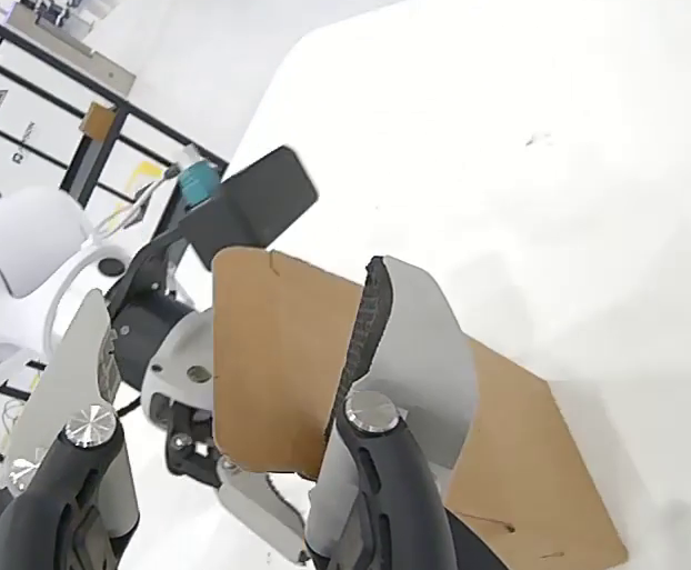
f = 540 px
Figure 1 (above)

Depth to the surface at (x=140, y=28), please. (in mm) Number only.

4086

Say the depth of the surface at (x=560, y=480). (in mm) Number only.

216

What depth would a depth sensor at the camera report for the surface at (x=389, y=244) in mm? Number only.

386

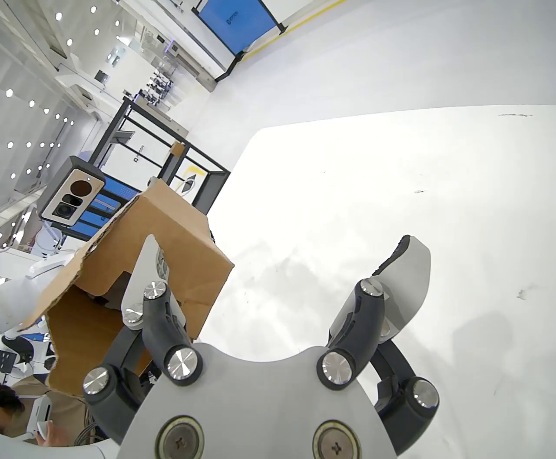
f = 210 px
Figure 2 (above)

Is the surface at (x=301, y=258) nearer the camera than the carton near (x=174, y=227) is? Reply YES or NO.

NO.

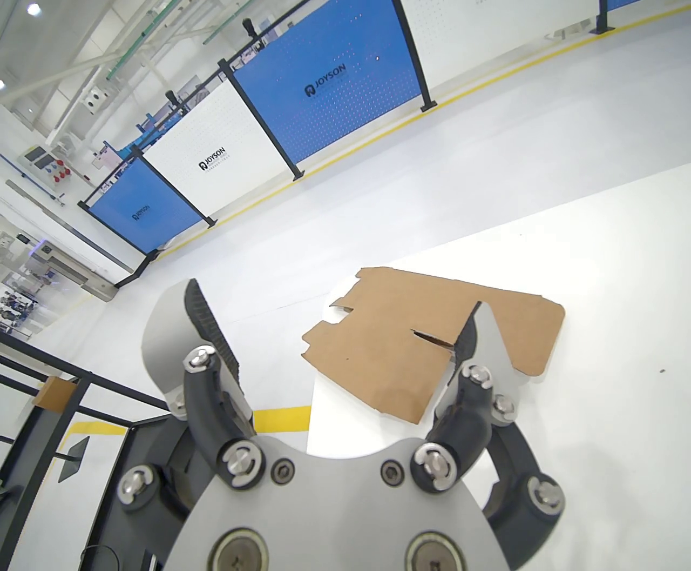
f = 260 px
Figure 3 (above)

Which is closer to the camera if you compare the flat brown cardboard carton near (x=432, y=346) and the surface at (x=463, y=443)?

surface at (x=463, y=443)

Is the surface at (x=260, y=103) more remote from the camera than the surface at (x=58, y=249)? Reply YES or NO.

NO.

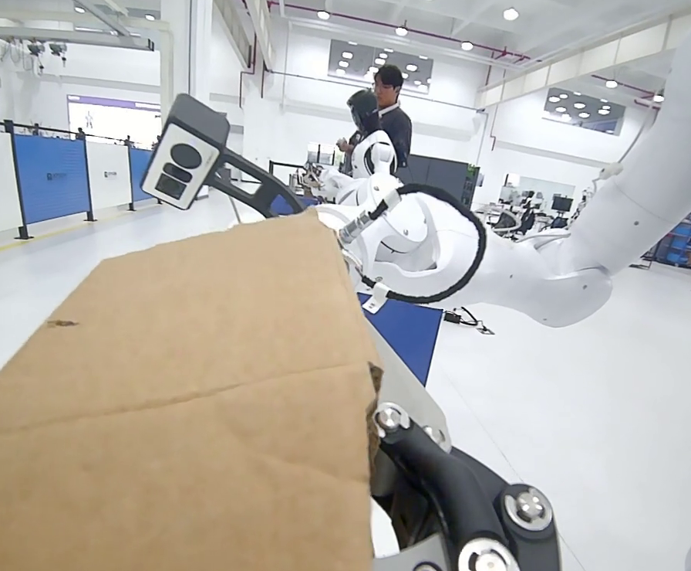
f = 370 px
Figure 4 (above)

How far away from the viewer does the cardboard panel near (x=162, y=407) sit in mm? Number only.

60

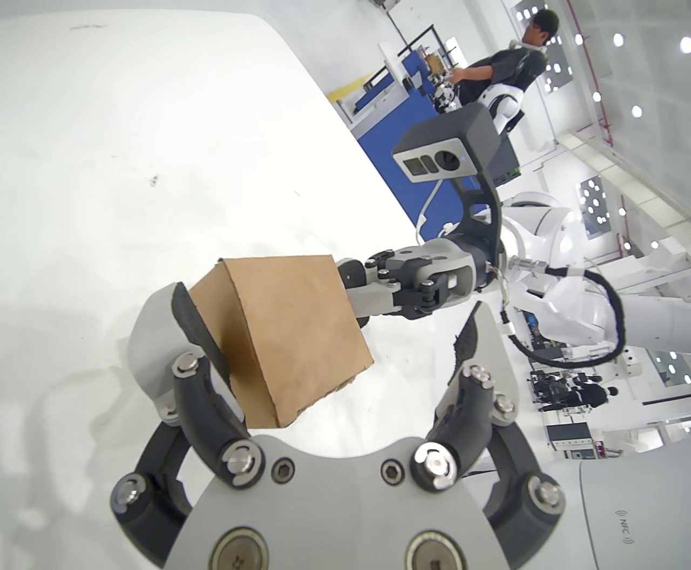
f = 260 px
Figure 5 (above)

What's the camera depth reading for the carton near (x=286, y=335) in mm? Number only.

121

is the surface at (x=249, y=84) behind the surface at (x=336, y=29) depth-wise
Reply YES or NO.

NO.

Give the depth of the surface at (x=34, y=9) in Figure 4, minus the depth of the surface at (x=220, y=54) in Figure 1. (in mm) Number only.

2428

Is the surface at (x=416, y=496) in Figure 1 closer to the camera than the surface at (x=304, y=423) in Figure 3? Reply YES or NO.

YES.

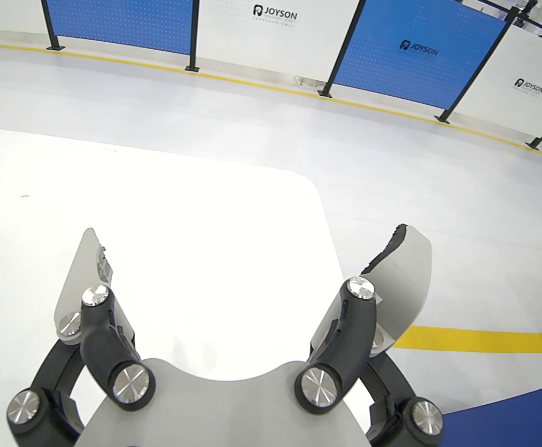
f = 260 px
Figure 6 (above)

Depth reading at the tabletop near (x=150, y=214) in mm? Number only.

340

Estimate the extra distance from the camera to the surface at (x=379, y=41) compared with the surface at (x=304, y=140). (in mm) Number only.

360

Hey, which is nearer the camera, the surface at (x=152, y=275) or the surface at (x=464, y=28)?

surface at (x=152, y=275)

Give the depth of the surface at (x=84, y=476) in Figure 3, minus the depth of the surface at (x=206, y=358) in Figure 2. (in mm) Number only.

1418

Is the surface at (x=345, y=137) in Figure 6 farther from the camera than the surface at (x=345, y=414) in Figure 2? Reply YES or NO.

YES.

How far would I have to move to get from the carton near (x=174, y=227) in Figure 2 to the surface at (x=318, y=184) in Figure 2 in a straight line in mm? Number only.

345

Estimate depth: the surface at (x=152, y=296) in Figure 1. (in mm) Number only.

272

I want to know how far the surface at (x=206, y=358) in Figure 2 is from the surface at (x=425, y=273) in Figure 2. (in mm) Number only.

89

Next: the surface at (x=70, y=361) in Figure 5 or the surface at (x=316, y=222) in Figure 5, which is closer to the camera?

surface at (x=70, y=361) in Figure 5

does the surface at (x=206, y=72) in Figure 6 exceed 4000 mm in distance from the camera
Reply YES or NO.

NO.

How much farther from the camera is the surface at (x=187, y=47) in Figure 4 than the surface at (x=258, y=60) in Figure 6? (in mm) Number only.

3447

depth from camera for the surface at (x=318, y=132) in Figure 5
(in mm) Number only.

411

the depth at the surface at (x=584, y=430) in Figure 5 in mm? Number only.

4576

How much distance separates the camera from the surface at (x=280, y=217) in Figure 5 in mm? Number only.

276

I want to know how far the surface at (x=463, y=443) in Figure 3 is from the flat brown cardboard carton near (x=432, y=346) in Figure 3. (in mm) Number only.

171

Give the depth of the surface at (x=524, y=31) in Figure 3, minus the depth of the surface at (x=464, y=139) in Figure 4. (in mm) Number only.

-5720

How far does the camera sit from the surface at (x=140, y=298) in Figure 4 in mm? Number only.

90

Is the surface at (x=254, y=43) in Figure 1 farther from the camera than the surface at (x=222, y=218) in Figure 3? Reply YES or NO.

NO.

